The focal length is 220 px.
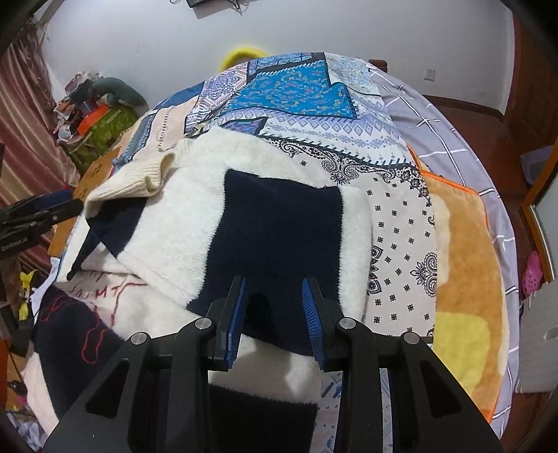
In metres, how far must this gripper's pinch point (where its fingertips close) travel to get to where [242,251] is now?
0.039

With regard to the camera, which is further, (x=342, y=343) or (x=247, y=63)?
(x=247, y=63)

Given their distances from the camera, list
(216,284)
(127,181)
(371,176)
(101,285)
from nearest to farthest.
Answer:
1. (216,284)
2. (101,285)
3. (127,181)
4. (371,176)

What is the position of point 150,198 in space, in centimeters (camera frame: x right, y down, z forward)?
(-12.9, -3.5, 20.0)

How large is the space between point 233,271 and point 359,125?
29.7cm

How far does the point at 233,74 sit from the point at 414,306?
2.280ft

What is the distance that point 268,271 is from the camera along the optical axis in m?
0.145

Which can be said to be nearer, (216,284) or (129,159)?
(216,284)

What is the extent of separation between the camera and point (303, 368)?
0.115m

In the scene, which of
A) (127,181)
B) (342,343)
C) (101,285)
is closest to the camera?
(342,343)

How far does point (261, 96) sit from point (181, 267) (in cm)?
37.4

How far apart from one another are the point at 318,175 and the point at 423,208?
133 mm

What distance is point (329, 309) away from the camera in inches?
3.46

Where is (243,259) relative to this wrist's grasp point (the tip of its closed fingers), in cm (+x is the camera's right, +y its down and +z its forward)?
(-2.1, -1.7, 2.0)

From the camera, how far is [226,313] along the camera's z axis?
0.275 ft

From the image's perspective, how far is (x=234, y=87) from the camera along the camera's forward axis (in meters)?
0.500

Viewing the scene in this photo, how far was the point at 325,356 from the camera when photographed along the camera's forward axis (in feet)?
0.211

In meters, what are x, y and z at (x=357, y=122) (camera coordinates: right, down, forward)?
(0.138, -0.177, 0.299)

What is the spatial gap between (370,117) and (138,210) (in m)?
0.353

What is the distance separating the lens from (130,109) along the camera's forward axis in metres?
1.269

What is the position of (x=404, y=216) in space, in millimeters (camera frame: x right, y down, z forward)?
(148, -16, 209)

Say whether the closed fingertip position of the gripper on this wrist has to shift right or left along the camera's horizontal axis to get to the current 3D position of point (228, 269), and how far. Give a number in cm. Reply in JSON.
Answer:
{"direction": "left", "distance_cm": 3.2}

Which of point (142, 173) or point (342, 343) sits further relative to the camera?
point (142, 173)

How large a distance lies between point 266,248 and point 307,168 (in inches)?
4.91

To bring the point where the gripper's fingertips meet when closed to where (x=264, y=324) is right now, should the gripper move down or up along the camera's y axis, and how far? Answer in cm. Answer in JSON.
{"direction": "down", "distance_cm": 2.3}

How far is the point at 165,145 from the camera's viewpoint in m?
0.524

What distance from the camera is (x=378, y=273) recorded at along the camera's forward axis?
7.48 inches
